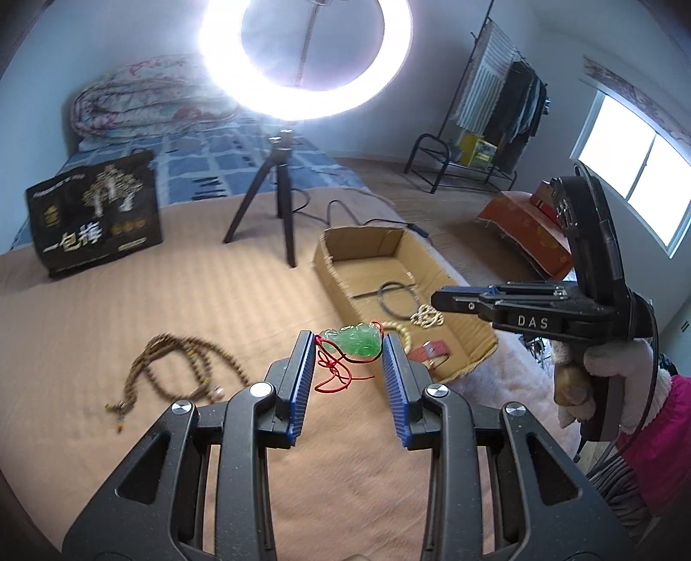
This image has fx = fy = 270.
Estimate the distance that separates the spot at pixel (283, 479) and the green jade pendant at pixel (355, 340). -> About 19.1 cm.
What's nearer the camera in this picture, the spot at pixel (209, 225) or the green jade pendant at pixel (355, 340)? -> The closer one is the green jade pendant at pixel (355, 340).
Is the spot at pixel (283, 479) located more distant from the camera compared to the spot at pixel (131, 297)? -> no
Tell me the distance from the viewpoint to the spot at pixel (272, 91). -> The camera is 26.2 cm from the spot at pixel (272, 91).
How much farther from the viewer is the spot at pixel (160, 152) than the spot at pixel (414, 480)? -> Just about 40.9 cm.
Please report the distance between the lens and the spot at pixel (377, 460). -> Somewhere near 22.6 cm.
